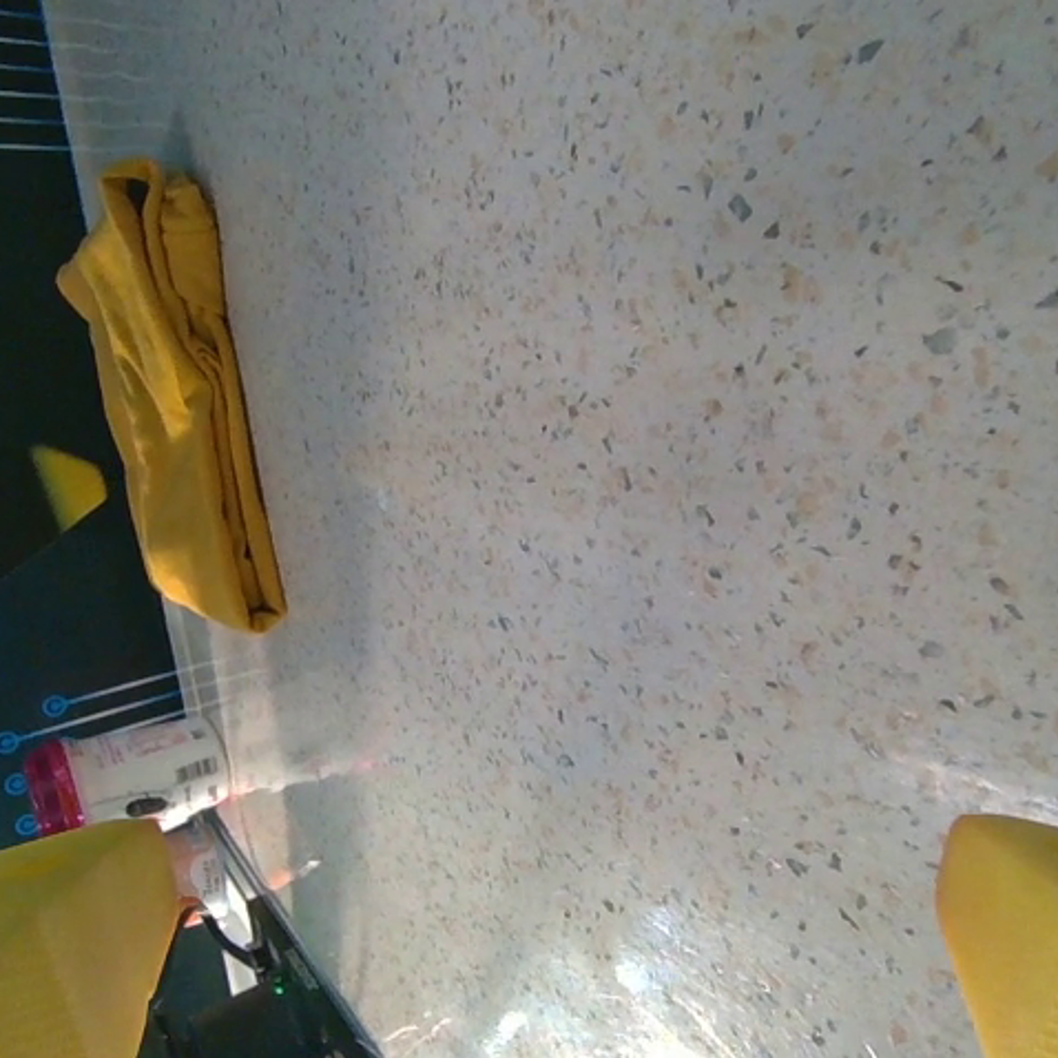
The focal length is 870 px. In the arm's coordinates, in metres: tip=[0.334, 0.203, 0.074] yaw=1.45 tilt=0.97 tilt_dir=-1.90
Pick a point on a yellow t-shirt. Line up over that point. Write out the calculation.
Yellow t-shirt: pixel (173, 399)
Where the gripper would land: (908, 698)
Error right in the image ≈ -0.333 m
Error up in the image ≈ 0.014 m
Image right, in the arm's axes = (cos(yaw), sin(yaw)) = (cos(1.45), sin(1.45)) = (0.121, 0.993)
Image up, in the arm's axes = (-sin(yaw), cos(yaw)) = (-0.993, 0.121)
Move = error right × image right + error up × image up = -0.333 × (0.121, 0.993) + 0.014 × (-0.993, 0.121) = (-0.054, -0.329) m
New position = tip + move = (0.334, 0.203) + (-0.054, -0.329) = (0.280, -0.126) m
Length of the move = √((-0.054)² + (-0.329)²) = 0.333 m
Lined up before moving (within 0.02 m)? 0.333 ≥ 0.02, so no
